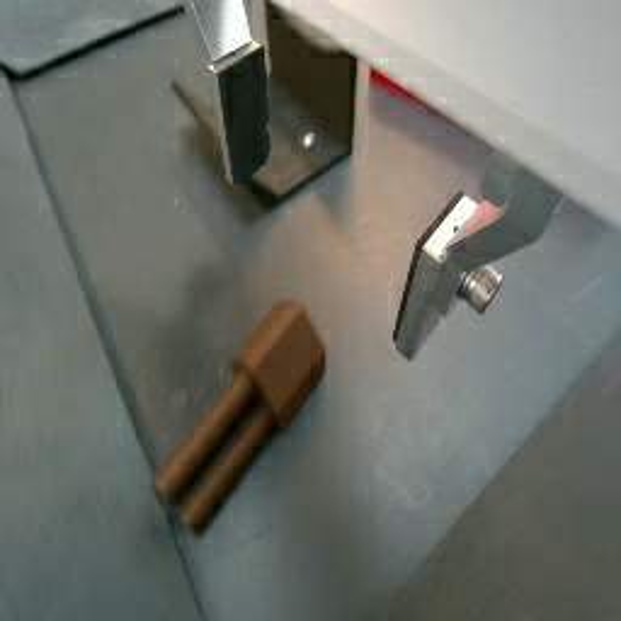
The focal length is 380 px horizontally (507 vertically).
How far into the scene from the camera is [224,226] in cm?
29.4

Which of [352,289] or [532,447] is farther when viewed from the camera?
[352,289]

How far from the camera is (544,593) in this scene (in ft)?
0.456

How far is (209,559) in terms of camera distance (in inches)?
7.51

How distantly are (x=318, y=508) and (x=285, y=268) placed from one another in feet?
0.417

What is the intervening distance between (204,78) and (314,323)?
0.257 metres

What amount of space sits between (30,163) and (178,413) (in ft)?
0.758

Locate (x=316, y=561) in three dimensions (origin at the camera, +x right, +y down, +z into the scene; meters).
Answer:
(0.007, 0.094, 0.188)

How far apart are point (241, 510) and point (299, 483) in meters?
0.033

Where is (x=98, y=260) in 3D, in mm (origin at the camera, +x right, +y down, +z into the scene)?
(-155, -28, 284)

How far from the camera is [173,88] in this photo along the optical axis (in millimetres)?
320

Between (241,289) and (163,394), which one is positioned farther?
(241,289)

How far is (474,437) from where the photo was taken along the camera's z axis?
21.2 cm

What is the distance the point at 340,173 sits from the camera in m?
0.316

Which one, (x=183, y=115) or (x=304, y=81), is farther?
(x=183, y=115)

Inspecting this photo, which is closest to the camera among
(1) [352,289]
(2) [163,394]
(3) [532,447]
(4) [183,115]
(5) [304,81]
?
(3) [532,447]

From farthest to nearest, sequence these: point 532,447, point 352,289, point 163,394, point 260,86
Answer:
1. point 352,289
2. point 163,394
3. point 532,447
4. point 260,86

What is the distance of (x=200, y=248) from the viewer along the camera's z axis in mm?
285

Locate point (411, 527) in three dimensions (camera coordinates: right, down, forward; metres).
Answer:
(0.055, 0.084, 0.193)

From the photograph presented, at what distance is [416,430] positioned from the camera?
0.707 ft

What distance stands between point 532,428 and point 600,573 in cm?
8.5

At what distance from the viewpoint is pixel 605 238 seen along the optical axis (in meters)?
0.272

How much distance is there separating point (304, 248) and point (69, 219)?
7.66 inches
